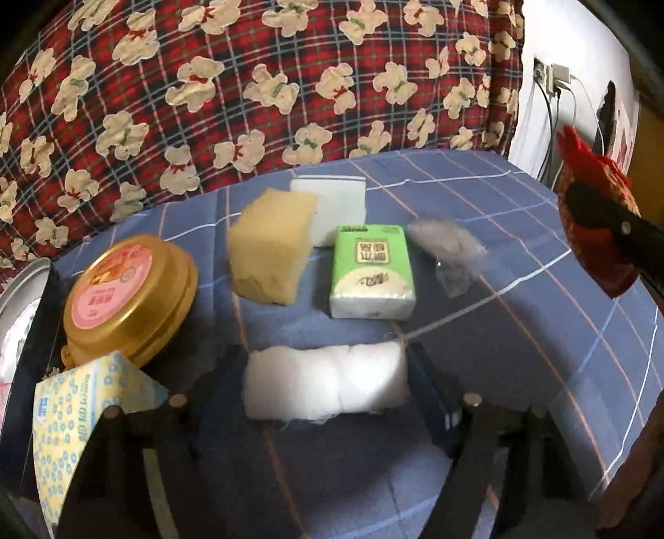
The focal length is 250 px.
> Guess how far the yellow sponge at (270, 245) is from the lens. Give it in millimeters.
about 134 millimeters
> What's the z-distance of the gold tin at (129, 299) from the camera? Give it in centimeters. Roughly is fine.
about 11 centimeters
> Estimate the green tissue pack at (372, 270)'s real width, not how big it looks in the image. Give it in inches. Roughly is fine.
about 2 inches
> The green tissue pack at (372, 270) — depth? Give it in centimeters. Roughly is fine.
about 15 centimeters
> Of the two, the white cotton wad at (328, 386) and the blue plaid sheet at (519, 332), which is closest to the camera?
the white cotton wad
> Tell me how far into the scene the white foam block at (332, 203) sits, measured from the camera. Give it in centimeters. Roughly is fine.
about 18 centimeters
